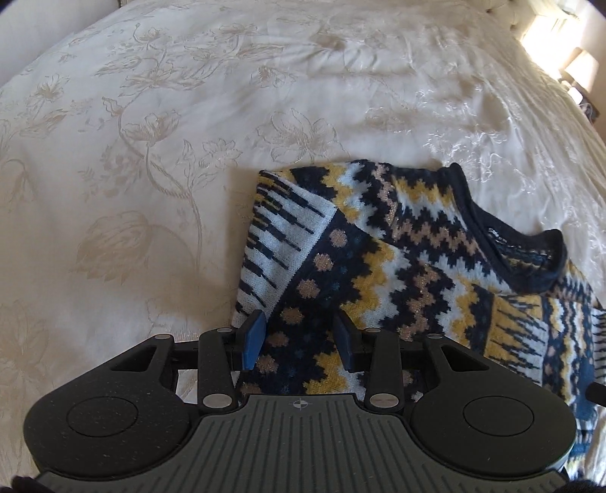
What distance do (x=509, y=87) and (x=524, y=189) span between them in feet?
1.39

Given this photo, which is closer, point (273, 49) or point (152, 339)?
point (152, 339)

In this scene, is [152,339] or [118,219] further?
[118,219]

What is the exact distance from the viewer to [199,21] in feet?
0.98

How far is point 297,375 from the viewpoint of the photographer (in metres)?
0.14

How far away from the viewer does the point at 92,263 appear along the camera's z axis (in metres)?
0.14

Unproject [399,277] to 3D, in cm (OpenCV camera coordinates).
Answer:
(6.1, 1.5, 16.8)

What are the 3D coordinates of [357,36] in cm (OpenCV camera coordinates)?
(8.8, -33.4, 33.4)

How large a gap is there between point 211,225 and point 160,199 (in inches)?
1.67

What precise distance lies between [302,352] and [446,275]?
0.373 feet

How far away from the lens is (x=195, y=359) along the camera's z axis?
0.295 feet

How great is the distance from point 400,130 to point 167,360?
262mm

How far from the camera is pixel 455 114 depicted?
0.928ft

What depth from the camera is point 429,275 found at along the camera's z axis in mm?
175

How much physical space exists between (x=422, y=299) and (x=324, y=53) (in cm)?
30.8

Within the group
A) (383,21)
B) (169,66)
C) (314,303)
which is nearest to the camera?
(314,303)

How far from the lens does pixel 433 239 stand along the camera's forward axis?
193 millimetres

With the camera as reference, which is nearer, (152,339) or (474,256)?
(152,339)

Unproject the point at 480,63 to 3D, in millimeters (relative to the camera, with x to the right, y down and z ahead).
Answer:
(411, -434, 437)

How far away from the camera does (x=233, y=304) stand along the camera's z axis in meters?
0.15

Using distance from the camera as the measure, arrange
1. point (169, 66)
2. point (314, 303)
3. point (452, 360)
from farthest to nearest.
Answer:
point (169, 66) → point (314, 303) → point (452, 360)

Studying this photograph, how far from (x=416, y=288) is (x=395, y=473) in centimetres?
14.3

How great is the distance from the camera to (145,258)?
154 mm
